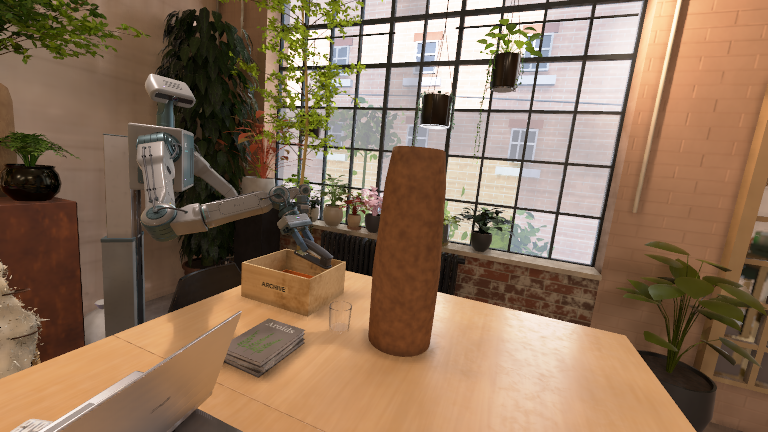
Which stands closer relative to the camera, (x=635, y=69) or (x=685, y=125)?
(x=685, y=125)

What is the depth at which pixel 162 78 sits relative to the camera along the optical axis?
1335 mm

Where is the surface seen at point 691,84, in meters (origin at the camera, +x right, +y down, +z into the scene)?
(1.725, -0.738, 1.748)

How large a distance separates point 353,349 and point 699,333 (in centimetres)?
216.2

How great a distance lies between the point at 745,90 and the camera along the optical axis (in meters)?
1.670

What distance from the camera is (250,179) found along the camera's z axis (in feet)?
8.627

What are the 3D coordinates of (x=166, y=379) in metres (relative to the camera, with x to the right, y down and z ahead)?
(-0.322, 0.242, 0.462)

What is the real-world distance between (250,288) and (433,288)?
0.778 m

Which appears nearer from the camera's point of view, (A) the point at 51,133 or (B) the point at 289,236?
(A) the point at 51,133

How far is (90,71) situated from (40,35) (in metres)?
0.660

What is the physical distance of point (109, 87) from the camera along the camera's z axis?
2251 mm

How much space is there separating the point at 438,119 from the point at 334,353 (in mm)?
1555

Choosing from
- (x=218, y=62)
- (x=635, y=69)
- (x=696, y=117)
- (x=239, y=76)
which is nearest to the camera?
(x=696, y=117)

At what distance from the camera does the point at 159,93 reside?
4.257ft

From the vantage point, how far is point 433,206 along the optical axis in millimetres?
950

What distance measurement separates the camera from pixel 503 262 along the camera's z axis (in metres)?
2.194

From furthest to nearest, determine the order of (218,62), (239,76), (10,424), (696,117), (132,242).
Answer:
(239,76)
(218,62)
(696,117)
(132,242)
(10,424)

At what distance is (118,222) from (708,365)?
316.8cm

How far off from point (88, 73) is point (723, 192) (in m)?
4.033

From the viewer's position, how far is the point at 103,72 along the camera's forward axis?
7.239ft

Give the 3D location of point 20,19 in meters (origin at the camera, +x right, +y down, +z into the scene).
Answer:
(-1.715, -0.927, 1.470)

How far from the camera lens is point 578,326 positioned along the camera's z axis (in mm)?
1335

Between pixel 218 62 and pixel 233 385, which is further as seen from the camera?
pixel 218 62
